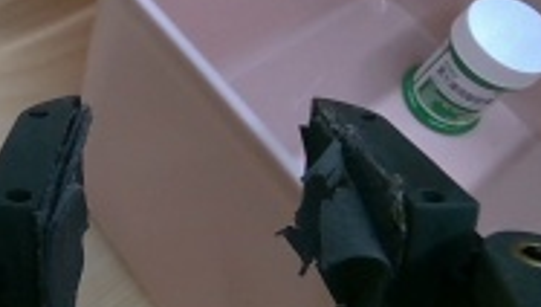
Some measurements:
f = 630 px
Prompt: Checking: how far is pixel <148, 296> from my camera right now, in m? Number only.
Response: 0.226

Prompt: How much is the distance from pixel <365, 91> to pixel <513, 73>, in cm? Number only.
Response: 6.6

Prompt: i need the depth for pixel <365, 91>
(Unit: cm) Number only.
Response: 31.4

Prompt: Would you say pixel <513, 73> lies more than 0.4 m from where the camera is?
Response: No.

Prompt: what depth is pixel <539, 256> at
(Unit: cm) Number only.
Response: 7.8

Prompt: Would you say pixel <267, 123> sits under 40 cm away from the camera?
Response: Yes.

